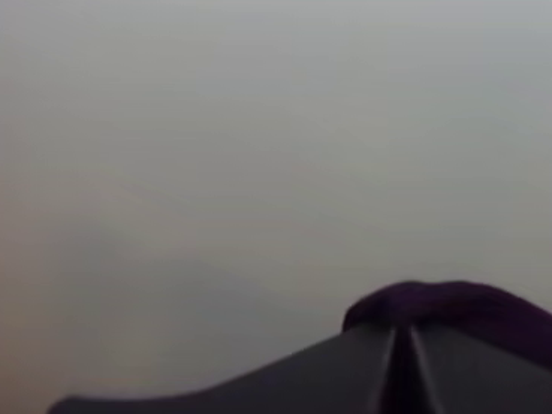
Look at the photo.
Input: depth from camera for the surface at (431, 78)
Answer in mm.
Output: 531 millimetres.
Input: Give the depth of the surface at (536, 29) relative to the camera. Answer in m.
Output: Approximately 0.510 metres.
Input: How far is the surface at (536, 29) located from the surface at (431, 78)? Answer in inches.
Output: Roughly 5.6 inches in a straight line.
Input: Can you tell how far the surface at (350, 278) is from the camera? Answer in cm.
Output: About 61.5 centimetres from the camera.
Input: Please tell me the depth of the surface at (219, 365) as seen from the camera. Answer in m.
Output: It's roughly 0.653 metres from the lens.
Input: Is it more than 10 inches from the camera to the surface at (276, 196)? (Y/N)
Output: Y
